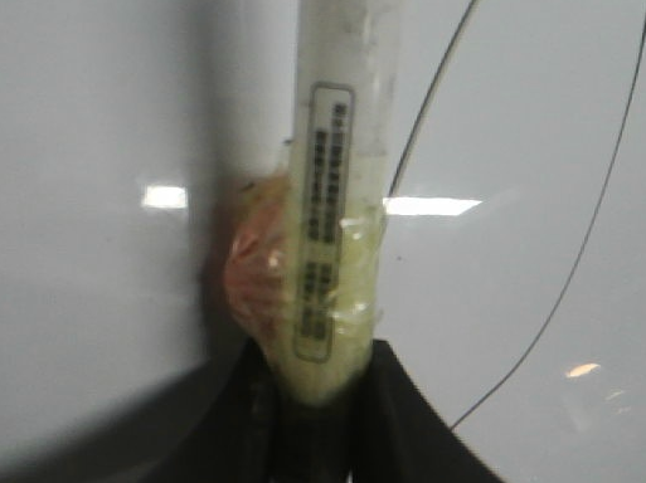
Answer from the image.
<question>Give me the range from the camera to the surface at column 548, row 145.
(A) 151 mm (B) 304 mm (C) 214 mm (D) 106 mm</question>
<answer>(A)</answer>
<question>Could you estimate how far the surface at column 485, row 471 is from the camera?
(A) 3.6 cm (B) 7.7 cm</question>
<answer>(B)</answer>
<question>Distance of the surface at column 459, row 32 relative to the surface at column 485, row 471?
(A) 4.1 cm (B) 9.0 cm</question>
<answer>(B)</answer>
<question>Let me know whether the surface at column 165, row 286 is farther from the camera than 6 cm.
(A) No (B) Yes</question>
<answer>(B)</answer>
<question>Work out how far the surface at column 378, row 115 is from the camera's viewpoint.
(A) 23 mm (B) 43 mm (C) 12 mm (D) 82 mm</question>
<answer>(D)</answer>
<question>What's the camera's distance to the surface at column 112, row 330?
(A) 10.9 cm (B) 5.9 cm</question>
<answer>(A)</answer>
